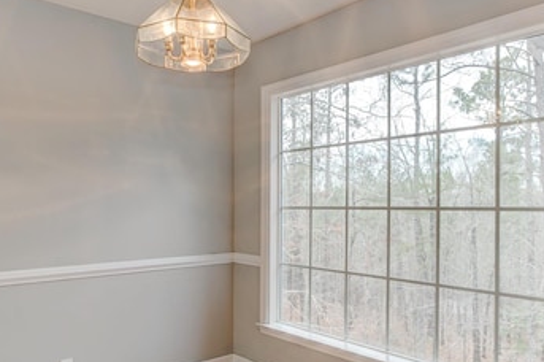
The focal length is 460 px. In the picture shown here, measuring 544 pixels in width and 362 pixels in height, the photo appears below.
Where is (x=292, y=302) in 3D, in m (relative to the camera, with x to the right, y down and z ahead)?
(0.15, 0.89, 3.33)

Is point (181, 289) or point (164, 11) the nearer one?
point (164, 11)

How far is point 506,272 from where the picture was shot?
222cm

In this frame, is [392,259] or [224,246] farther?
[224,246]

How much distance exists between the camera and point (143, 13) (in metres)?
3.10

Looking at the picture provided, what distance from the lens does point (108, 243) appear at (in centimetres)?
307

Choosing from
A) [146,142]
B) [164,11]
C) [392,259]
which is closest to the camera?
[164,11]

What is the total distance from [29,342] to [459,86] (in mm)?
2849

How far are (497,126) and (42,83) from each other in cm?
257

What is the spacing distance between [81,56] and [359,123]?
5.97 feet

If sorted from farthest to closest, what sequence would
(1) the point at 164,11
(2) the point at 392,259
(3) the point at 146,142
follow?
(3) the point at 146,142, (2) the point at 392,259, (1) the point at 164,11

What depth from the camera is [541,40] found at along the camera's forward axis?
2.22m

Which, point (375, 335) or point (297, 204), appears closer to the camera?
point (375, 335)

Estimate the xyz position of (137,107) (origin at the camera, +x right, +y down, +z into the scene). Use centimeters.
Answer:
(-94, -50, 327)

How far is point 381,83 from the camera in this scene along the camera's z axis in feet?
9.41

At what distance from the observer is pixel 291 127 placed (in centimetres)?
346

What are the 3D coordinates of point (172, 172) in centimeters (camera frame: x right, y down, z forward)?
(-74, -5, 343)

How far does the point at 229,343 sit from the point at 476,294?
6.87 feet

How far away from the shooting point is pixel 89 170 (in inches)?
119

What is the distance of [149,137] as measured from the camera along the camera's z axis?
10.9ft

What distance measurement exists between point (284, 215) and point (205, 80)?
1209mm

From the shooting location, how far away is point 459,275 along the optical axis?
2385mm

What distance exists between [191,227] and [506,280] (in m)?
2.18
